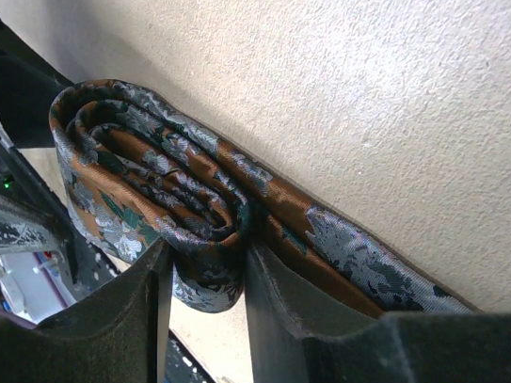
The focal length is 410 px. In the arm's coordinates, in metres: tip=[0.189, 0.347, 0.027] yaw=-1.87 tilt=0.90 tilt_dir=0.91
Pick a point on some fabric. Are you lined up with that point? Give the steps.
Fabric: at (162, 182)
Spot straight below the gripper: (241, 223)
Error right in the picture ~ -0.019 m
Error up in the picture ~ 0.020 m
Picture right, in the arm's axes = (cos(yaw), sin(yaw)) = (cos(-1.87), sin(-1.87)) = (-0.295, -0.956)
Picture up, in the arm's axes = (-sin(yaw), cos(yaw)) = (0.956, -0.295)
Move = error right * picture right + error up * picture up = -0.019 * (-0.295, -0.956) + 0.020 * (0.956, -0.295) = (0.025, 0.012) m
New position = tip + move = (0.189, 0.347) + (0.025, 0.012) = (0.214, 0.359) m
Length of the move = sqrt(0.025**2 + 0.012**2) = 0.028 m
Lined up (within 0.02 m)? 0.028 >= 0.02, so no
